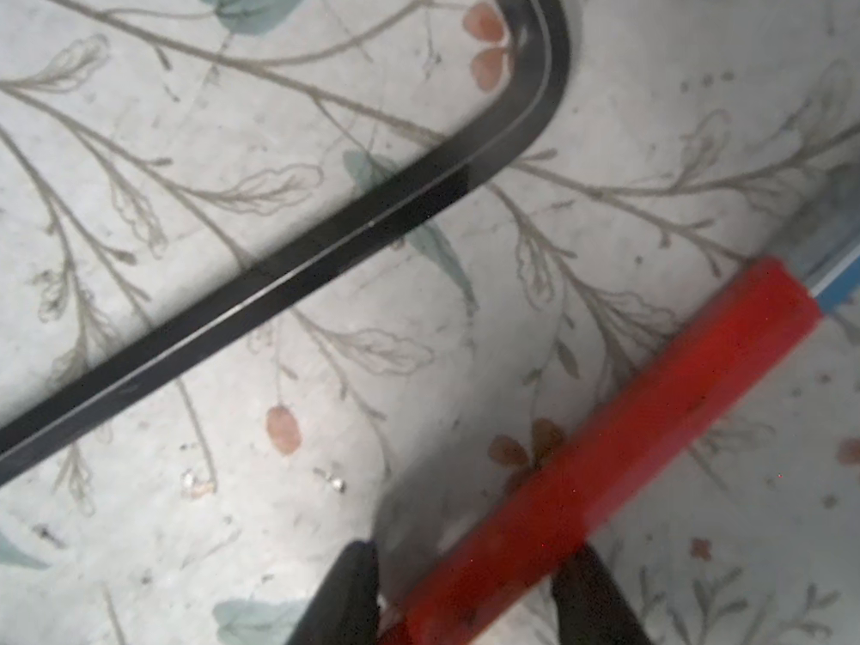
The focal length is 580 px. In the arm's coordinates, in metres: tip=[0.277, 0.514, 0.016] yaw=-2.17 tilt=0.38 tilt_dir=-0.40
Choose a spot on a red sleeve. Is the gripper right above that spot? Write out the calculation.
Red sleeve: at (658, 385)
Spot straight below the gripper: (466, 575)
Error right in the image ≈ 0.028 m
Error up in the image ≈ 0.031 m
Image right, in the arm's axes = (cos(yaw), sin(yaw)) = (cos(-2.17), sin(-2.17)) = (-0.564, -0.826)
Image up, in the arm's axes = (-sin(yaw), cos(yaw)) = (0.826, -0.564)
Move = error right × image right + error up × image up = 0.028 × (-0.564, -0.826) + 0.031 × (0.826, -0.564) = (0.010, -0.041) m
New position = tip + move = (0.277, 0.514) + (0.010, -0.041) = (0.287, 0.473) m
Distance to move = √(0.010² + (-0.041)²) = 0.042 m
Lined up (within 0.02 m)? 0.042 ≥ 0.02, so no
